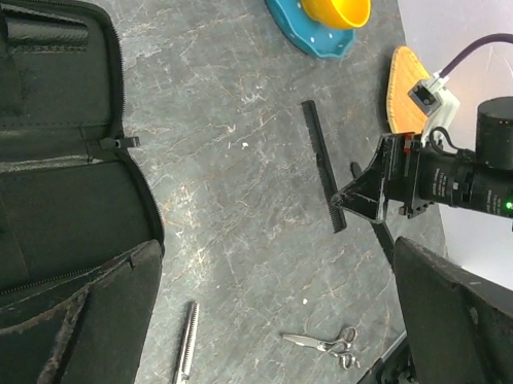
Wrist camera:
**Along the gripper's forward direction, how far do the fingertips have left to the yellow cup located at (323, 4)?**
The yellow cup located at (323, 4) is 0.419 meters ahead.

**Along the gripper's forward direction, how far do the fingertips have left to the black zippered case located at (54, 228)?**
The black zippered case located at (54, 228) is 0.081 meters ahead.

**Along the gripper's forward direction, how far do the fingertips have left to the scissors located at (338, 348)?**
The scissors located at (338, 348) is 0.103 meters ahead.

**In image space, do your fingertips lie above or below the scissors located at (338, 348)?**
The fingertips appear above the scissors located at (338, 348) in the frame.

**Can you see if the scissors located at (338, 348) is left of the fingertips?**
no

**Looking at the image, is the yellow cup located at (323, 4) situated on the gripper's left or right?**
right

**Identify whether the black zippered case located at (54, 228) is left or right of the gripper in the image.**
Should be left.

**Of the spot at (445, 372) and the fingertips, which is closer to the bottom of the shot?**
The spot at (445, 372) is nearer the bottom of the shot than the fingertips.

